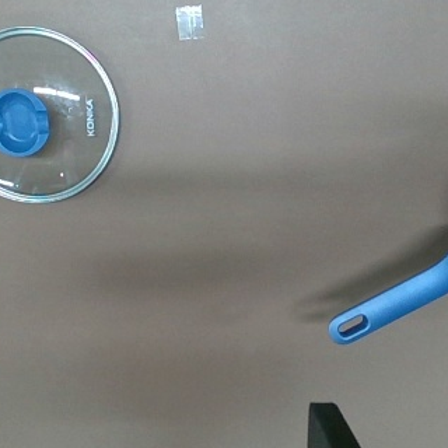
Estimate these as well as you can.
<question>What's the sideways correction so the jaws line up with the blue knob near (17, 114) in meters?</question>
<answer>left by 0.142</answer>
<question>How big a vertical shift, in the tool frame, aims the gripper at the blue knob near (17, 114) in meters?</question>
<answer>up by 0.118</answer>
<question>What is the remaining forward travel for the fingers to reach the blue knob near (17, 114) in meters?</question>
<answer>0.339</answer>
